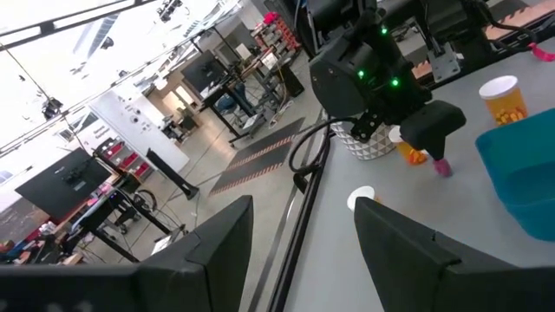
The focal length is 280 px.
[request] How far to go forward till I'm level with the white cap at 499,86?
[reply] 12.0 inches
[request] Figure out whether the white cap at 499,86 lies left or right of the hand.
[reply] right
